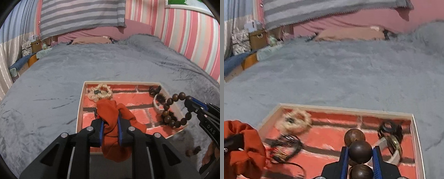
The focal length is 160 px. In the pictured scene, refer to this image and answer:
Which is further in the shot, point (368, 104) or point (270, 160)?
point (368, 104)

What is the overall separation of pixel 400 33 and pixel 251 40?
1842mm

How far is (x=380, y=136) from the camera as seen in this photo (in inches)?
11.16

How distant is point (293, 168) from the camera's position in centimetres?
25.3

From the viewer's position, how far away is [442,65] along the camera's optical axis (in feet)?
2.127

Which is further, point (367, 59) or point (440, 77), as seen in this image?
point (367, 59)

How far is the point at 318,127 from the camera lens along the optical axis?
0.353 metres

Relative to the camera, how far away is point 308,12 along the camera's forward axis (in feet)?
5.384

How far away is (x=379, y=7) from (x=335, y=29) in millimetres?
530

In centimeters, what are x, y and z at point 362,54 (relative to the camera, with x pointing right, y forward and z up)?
(15.7, 87.4, 20.0)

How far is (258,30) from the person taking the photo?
1924 millimetres

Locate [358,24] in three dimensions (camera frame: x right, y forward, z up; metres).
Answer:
(0.237, 1.601, 0.713)

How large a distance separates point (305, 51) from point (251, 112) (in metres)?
0.723

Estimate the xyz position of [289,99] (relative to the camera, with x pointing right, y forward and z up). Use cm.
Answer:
(-14.6, 49.5, -2.8)

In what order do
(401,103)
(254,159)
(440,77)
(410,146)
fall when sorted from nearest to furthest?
(254,159)
(410,146)
(401,103)
(440,77)

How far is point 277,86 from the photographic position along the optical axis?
59.9cm

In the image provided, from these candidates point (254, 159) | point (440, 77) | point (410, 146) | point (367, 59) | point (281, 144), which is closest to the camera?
point (254, 159)

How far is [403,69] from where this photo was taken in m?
0.643

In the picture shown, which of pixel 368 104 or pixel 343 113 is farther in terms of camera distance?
pixel 368 104

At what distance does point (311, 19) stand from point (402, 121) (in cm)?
169.8

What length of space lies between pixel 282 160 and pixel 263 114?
208 millimetres

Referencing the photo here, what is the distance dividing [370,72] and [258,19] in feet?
6.900

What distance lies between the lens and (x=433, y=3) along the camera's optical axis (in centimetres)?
130.4
